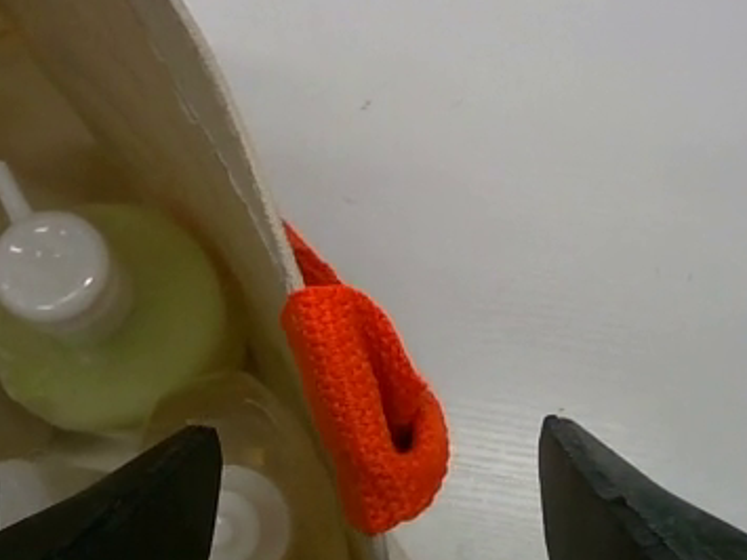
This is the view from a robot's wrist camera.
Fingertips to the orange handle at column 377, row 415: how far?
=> ~2.6 cm
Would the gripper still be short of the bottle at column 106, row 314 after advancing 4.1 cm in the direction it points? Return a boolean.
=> true
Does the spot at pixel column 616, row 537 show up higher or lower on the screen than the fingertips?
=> lower
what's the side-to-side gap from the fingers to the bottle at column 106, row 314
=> 7.8 cm to the left
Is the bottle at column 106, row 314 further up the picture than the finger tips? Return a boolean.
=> true
